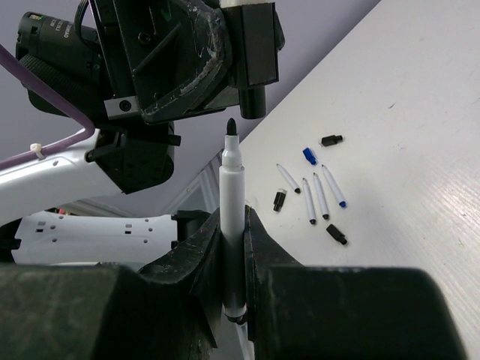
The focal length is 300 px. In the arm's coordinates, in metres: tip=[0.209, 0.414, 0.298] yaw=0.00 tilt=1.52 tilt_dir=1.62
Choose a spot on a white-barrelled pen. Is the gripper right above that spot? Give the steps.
White-barrelled pen: at (232, 172)
Going straight down, the gripper lands at: (419, 309)
Error right in the image ≈ 0.035 m, after correcting for the viewing angle (in raw pixels, the point is left of the landing spot)
Error up in the image ≈ -0.011 m, after correcting for the viewing angle (in raw pixels, the point is above the landing spot)
Image right, in the arm's axes = (cos(yaw), sin(yaw)) = (cos(0.00), sin(0.00)) = (1.000, 0.000)
Image up, in the arm's axes = (-sin(yaw), cos(yaw)) = (0.000, 1.000)
Move = error right × image right + error up × image up = 0.035 × (1.000, 0.000) + (-0.011) × (0.000, 1.000) = (0.035, -0.011) m
New position = tip + move = (0.209, 0.414) + (0.035, -0.011) = (0.244, 0.403) m
Length of the move = √(0.035² + (-0.011)²) = 0.037 m
Lined up (within 0.02 m)? 0.037 ≥ 0.02, so no
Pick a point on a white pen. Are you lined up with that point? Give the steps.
White pen: at (340, 199)
Going straight down, the gripper lands at: (419, 309)
Error right in the image ≈ -0.057 m
Error up in the image ≈ 0.161 m
Image right, in the arm's axes = (cos(yaw), sin(yaw)) = (cos(0.00), sin(0.00)) = (1.000, 0.000)
Image up, in the arm's axes = (-sin(yaw), cos(yaw)) = (0.000, 1.000)
Move = error right × image right + error up × image up = -0.057 × (1.000, 0.000) + 0.161 × (0.000, 1.000) = (-0.057, 0.161) m
New position = tip + move = (0.209, 0.414) + (-0.057, 0.161) = (0.152, 0.575) m
Length of the move = √((-0.057)² + 0.161²) = 0.171 m
Lined up (within 0.02 m)? 0.171 ≥ 0.02, so no
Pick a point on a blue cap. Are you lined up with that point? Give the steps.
Blue cap: at (309, 154)
Going straight down, the gripper lands at: (419, 309)
Error right in the image ≈ -0.092 m
Error up in the image ≈ 0.262 m
Image right, in the arm's axes = (cos(yaw), sin(yaw)) = (cos(0.00), sin(0.00)) = (1.000, 0.000)
Image up, in the arm's axes = (-sin(yaw), cos(yaw)) = (0.000, 1.000)
Move = error right × image right + error up × image up = -0.092 × (1.000, 0.000) + 0.262 × (0.000, 1.000) = (-0.092, 0.262) m
New position = tip + move = (0.209, 0.414) + (-0.092, 0.262) = (0.117, 0.676) m
Length of the move = √((-0.092)² + 0.262²) = 0.278 m
Lined up (within 0.02 m)? 0.278 ≥ 0.02, so no
